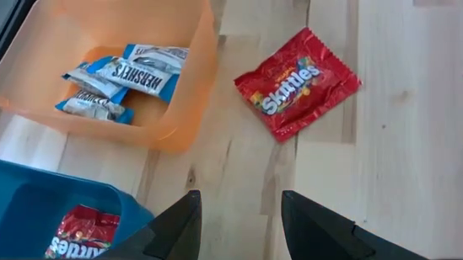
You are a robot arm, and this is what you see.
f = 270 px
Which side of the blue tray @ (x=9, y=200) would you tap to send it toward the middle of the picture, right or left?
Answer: left
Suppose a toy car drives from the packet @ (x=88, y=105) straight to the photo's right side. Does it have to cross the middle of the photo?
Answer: yes
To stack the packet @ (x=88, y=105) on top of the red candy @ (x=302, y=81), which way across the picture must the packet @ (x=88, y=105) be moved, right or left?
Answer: right
